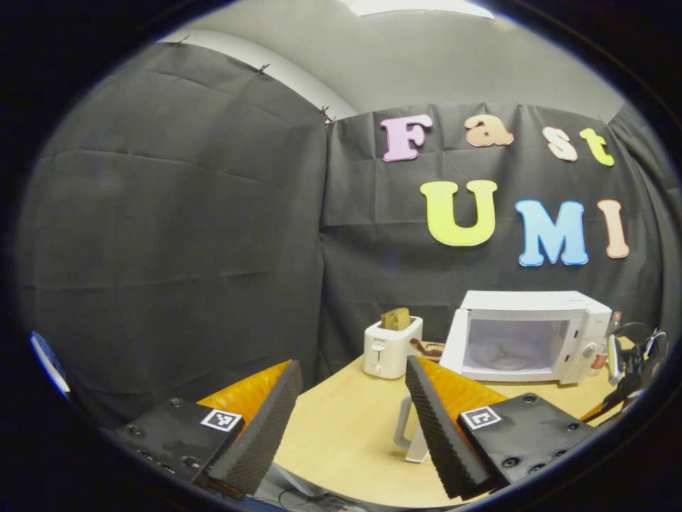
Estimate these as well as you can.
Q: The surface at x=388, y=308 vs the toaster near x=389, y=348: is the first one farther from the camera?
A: yep
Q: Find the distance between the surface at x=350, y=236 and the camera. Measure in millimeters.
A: approx. 1077 mm
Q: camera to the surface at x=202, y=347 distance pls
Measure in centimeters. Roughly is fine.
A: approx. 57 cm
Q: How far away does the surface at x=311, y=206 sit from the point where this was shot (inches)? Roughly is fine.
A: approx. 42 in
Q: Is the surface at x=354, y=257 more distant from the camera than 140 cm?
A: nope
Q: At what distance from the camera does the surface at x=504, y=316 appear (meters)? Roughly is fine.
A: approx. 0.43 m
